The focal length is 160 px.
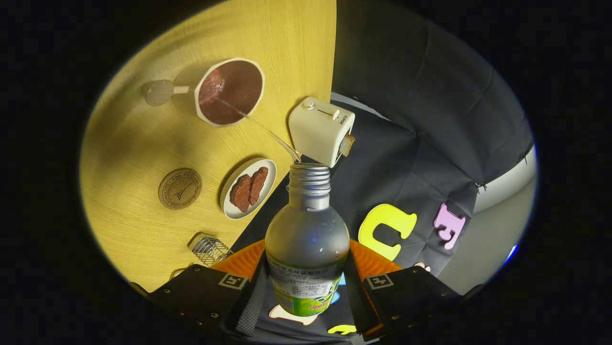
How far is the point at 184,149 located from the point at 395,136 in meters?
0.989

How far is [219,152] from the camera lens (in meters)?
0.266

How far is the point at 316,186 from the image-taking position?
94 millimetres

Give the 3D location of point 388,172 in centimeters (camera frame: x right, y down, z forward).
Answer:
(41.8, -3.9, 75.1)

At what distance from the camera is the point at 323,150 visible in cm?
44.5

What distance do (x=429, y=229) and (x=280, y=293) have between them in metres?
0.935

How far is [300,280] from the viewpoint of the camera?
0.087 metres

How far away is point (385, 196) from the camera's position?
0.714 metres

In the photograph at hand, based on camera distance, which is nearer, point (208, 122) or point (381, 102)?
point (208, 122)

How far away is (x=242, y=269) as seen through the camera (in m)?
0.083

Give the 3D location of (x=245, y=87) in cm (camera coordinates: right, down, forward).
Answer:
(-7.5, -12.3, 14.3)

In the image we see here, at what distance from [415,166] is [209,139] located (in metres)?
0.958

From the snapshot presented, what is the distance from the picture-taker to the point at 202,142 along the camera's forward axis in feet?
0.711

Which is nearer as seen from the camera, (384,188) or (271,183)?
(271,183)

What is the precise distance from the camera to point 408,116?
726mm

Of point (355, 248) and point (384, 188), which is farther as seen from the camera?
point (384, 188)

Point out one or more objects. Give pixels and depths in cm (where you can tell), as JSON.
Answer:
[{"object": "thin clear stream", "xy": [258, 127]}, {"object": "white toaster", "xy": [321, 130], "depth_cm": 38.2}, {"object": "clear plastic bottle", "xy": [307, 235]}, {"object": "round cork coaster", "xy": [180, 188], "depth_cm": 21.0}, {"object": "small wire rack", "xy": [209, 249]}, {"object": "white plate", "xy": [265, 188], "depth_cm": 47.4}]

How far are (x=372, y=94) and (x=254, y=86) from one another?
0.871m
